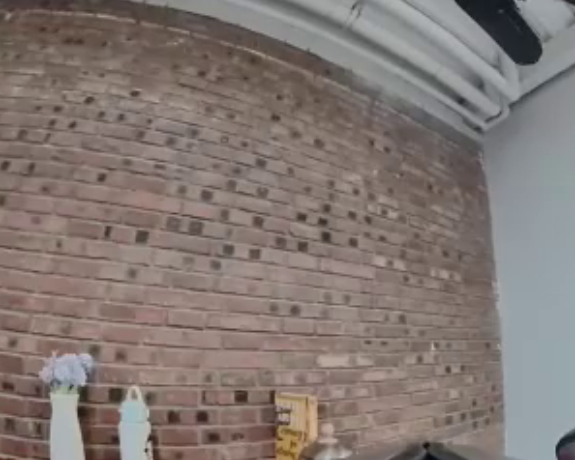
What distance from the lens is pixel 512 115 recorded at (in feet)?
4.89

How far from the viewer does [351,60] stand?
148.8cm

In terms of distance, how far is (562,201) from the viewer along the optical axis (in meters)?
1.04

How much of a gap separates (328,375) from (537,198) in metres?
1.39

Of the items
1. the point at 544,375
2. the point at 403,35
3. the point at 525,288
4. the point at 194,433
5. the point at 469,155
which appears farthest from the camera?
the point at 469,155

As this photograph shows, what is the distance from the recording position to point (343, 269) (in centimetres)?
110.5

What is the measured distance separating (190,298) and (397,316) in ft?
2.49

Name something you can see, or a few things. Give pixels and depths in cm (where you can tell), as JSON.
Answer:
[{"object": "bottle", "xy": [134, 431]}, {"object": "small card", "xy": [299, 428], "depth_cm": 75.1}, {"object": "white vase", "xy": [66, 414]}]

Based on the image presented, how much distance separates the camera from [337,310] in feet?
3.42

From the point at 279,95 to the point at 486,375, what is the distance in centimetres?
164.4

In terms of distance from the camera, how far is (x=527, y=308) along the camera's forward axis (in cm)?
109.0

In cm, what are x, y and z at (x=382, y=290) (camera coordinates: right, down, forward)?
(36.6, 23.7, 111.8)

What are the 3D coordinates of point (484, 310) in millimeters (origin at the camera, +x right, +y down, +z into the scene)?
(993, 388, 1232)

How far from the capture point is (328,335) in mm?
996

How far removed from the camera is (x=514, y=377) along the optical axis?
104.1cm

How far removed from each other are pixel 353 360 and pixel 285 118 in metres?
1.00

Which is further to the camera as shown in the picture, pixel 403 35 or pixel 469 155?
pixel 469 155

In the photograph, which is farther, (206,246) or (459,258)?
(459,258)
